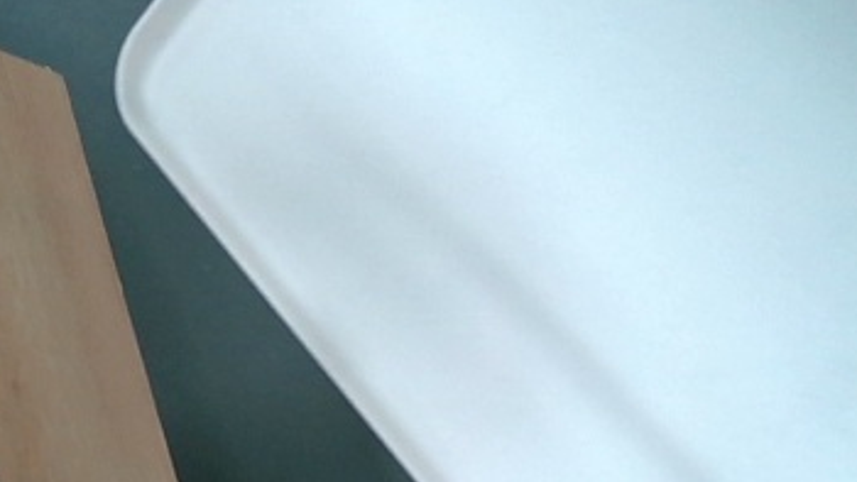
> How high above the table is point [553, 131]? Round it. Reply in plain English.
Its height is 0.00 m.
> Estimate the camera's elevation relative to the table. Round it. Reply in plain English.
It's 0.36 m up.
